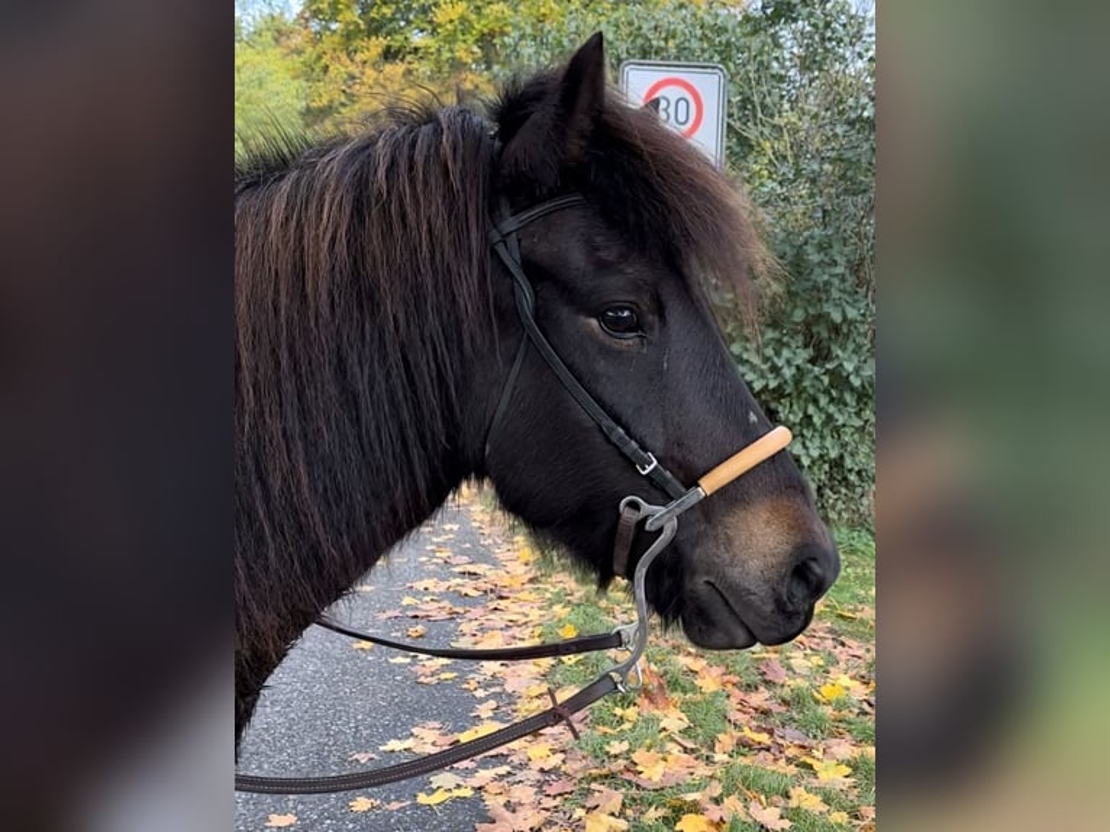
Prompt: Looking at the horse, how wide is it? [meters]
Response: That'd be about 0.535 meters.

Prompt: What's the depth of the horse in this frame? [meters]
Response: That's 0.970 meters.

